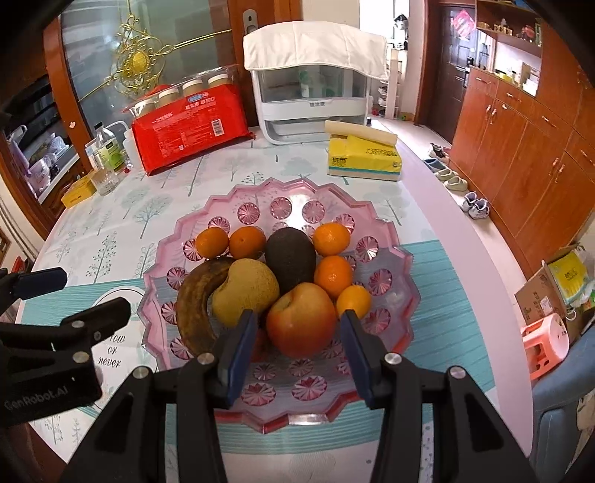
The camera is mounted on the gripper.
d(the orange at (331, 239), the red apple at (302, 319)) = 9.5 centimeters.
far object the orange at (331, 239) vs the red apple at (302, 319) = The orange.
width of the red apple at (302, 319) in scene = 6.3 centimeters.
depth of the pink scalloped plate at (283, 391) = 16.3 centimeters.
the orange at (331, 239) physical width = 4.0 centimeters.
